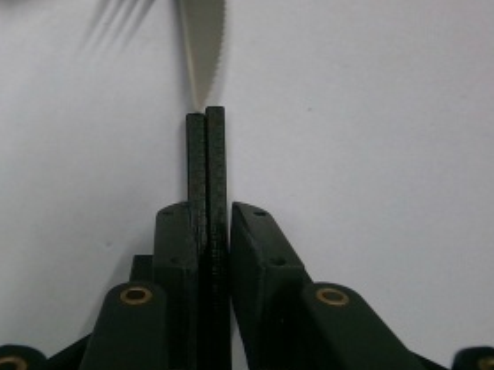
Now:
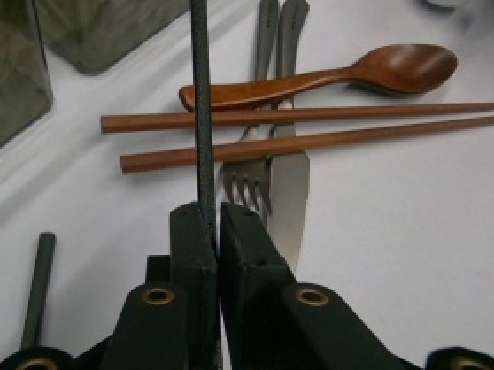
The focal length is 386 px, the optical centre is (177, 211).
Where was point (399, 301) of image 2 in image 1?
[366, 42]
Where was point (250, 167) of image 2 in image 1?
out of view
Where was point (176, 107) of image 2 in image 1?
out of view
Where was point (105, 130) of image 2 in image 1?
out of view
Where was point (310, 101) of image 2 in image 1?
out of view
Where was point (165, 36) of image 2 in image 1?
out of view
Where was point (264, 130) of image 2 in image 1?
out of view
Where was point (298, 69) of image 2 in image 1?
out of view
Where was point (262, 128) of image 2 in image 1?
out of view
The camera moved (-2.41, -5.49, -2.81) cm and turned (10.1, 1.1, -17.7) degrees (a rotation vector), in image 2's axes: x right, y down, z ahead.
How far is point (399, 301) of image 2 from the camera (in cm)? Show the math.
In image 1: (366, 42)
Lens distortion: small
With the camera's turn undone = (366, 42) rotated by (-10.1, -1.1, 17.7) degrees = (379, 177)
Parallax in y = 177 − 301 = -124 px
Pixels from centre = 177 − 211 = -34 px
Depth = (focal length × move down − pixels from centre × move ahead) ÷ parallax = (386 × (-5.49) − (-34) × (-2.81)) ÷ (-124) = (-2119.14 − 95.54) ÷ (-124) = -2214.68 ÷ (-124) = 17.9 cm
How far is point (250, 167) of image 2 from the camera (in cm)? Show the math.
In image 1: out of view, so can't triangulate
Depth by eye ≈ 19.6 cm
